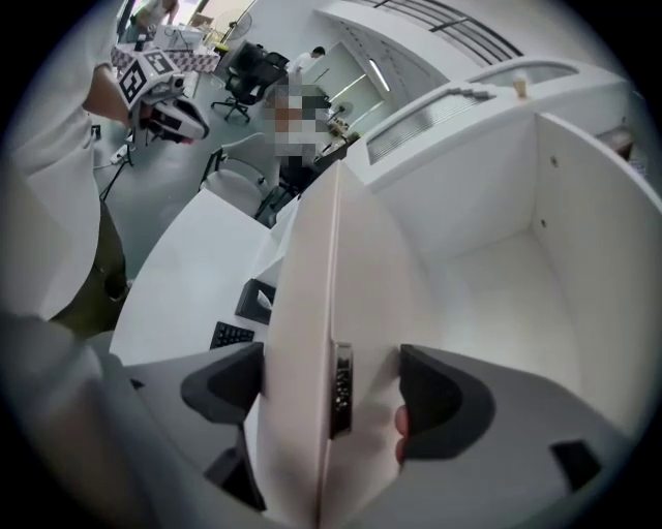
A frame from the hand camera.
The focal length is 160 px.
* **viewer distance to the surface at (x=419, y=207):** 216 mm
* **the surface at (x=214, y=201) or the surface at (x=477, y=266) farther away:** the surface at (x=214, y=201)
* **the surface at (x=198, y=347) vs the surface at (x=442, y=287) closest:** the surface at (x=442, y=287)
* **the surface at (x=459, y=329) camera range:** 234 mm
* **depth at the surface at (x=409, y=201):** 213 mm
